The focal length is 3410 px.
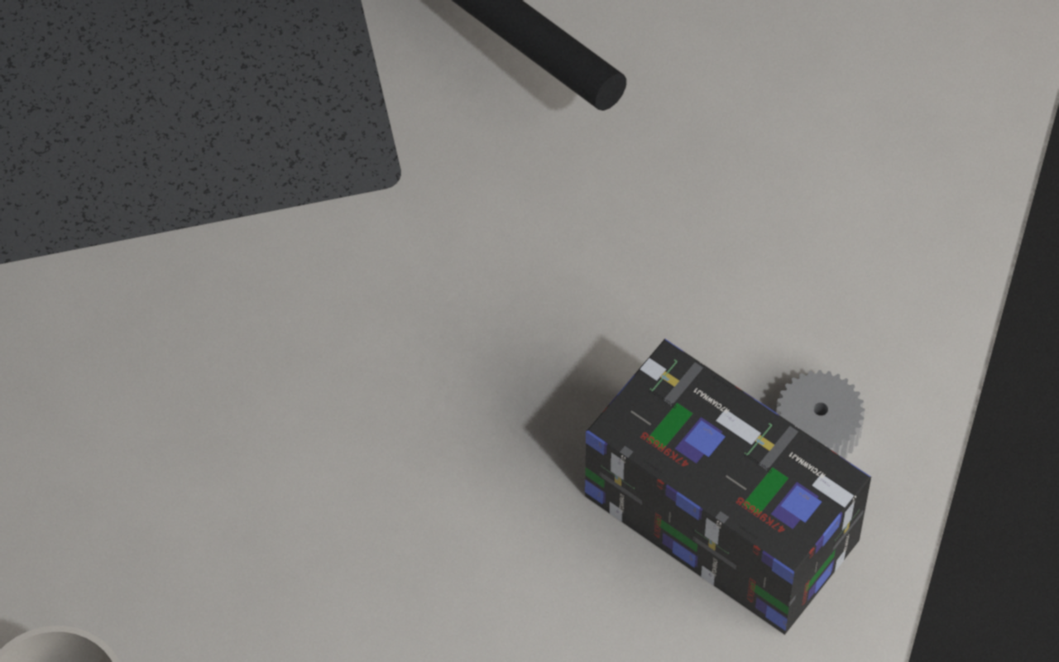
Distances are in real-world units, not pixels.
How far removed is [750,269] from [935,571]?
80.0cm

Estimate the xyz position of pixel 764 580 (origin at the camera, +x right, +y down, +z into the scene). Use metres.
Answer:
(0.111, 0.118, 1.608)

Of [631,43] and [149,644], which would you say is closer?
[149,644]

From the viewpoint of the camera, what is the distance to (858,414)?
1.675m

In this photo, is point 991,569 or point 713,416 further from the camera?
point 991,569

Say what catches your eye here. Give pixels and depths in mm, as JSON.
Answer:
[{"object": "box", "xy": [725, 485], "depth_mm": 1598}]

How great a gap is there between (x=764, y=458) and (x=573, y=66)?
23.7cm

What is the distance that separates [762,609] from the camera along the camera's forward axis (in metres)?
1.637

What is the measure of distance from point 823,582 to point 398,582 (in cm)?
20.6

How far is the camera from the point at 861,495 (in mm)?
1606

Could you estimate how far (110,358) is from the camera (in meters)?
1.716

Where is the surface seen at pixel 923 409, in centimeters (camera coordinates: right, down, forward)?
(19.6, 3.9, 169.9)

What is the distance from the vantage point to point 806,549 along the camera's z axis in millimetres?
1583

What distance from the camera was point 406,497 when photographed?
66.11 inches

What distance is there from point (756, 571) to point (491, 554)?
139 millimetres

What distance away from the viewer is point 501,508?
5.499 feet

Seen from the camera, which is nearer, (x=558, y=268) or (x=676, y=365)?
(x=676, y=365)

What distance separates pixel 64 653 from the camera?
1.571 metres
